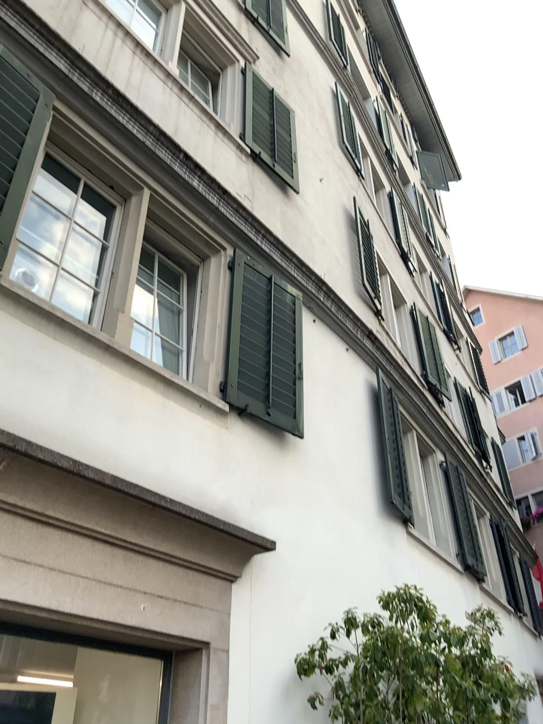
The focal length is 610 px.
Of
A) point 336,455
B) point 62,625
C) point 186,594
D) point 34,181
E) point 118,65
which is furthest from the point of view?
point 336,455

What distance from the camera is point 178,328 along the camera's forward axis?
414cm

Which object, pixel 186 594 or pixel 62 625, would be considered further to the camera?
pixel 186 594

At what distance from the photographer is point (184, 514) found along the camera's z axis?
10.2 feet

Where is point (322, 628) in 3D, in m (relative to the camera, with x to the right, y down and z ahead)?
(0.32, 1.72, 3.90)

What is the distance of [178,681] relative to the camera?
3.05 metres

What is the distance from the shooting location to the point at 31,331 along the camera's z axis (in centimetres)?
288

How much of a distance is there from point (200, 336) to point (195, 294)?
0.37 m

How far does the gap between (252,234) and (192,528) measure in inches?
97.5

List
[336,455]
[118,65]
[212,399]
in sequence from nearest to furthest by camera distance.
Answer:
[212,399], [118,65], [336,455]

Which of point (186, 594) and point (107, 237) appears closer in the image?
point (186, 594)

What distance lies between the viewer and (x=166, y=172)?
13.7 ft

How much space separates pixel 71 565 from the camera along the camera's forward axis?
2.61 m

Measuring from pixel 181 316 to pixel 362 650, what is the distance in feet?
7.77

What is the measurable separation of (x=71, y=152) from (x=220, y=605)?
284 centimetres

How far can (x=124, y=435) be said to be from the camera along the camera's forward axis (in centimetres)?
314

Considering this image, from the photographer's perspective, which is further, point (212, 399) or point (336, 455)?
point (336, 455)

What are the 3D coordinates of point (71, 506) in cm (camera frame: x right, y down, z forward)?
(-88, 64, 264)

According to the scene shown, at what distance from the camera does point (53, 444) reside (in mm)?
2801

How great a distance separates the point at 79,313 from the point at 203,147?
204 centimetres

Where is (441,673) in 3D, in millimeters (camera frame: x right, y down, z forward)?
(909, 1688, 3271)

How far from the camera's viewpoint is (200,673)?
307 cm

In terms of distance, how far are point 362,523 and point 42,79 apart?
3.87 m
